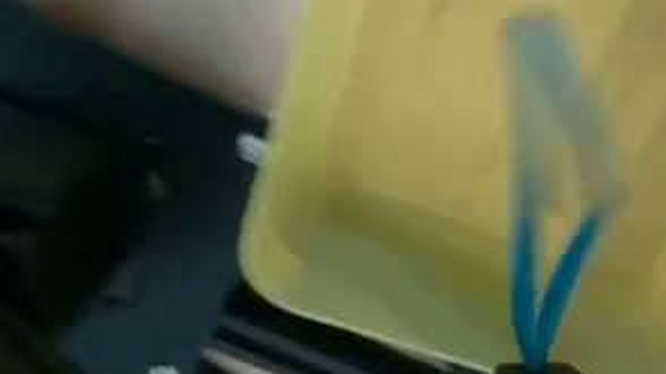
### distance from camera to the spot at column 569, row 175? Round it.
25cm

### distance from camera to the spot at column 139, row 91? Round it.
25cm

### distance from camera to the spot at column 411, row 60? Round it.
24cm

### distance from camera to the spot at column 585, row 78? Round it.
23cm

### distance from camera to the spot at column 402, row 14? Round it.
24cm

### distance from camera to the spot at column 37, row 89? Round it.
25cm

